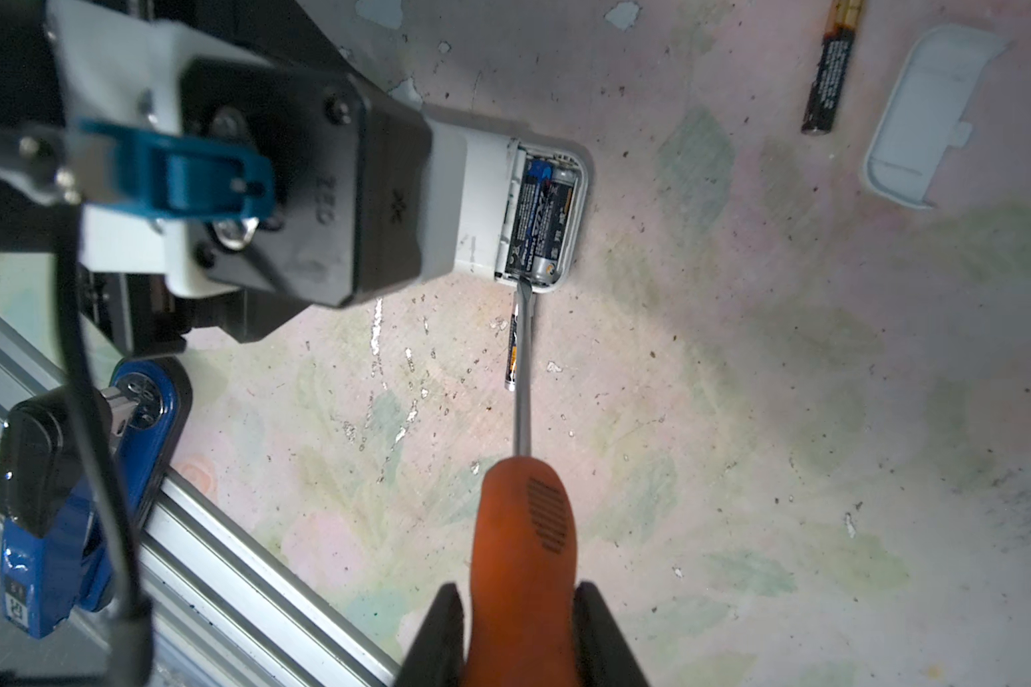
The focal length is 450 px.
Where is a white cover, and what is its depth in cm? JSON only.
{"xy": [926, 115], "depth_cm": 17.0}
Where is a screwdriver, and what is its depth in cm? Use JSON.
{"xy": [523, 539], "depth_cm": 8.5}
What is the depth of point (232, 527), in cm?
25.6
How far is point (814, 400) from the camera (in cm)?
19.8
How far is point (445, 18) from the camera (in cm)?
18.8
